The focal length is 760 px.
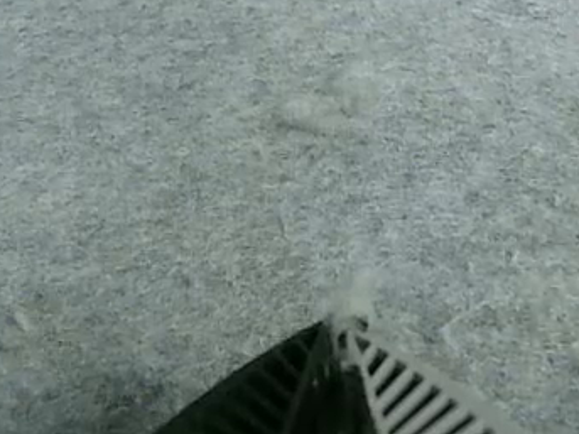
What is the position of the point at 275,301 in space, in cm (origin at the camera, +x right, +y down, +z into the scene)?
(-0.4, 2.8, 25.4)

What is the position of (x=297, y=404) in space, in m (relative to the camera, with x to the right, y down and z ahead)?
(0.001, 0.027, 0.109)

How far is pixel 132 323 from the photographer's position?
25.4cm

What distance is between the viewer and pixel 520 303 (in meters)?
0.244

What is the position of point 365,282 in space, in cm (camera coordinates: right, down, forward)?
(2.6, 2.2, 25.7)

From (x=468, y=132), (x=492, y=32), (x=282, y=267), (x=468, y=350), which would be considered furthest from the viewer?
(x=492, y=32)

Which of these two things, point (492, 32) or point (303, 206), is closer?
point (303, 206)

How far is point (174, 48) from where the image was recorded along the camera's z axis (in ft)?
1.207

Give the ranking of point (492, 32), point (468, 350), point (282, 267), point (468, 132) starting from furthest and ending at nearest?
point (492, 32) → point (468, 132) → point (282, 267) → point (468, 350)

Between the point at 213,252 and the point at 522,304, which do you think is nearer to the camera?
the point at 522,304

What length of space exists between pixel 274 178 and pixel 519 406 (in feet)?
0.425

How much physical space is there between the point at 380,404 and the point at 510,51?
278mm

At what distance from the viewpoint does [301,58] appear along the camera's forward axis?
0.356 metres

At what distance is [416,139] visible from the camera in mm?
309

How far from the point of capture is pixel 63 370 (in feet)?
0.798

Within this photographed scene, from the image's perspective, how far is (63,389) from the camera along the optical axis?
239mm

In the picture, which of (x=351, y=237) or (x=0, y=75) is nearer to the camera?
(x=351, y=237)

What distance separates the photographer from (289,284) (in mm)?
259

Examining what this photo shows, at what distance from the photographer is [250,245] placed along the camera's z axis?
0.897 feet

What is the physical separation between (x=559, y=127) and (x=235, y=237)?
5.60 inches

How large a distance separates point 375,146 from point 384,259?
62mm

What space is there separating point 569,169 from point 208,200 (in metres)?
0.141

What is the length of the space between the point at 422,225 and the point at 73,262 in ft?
0.404
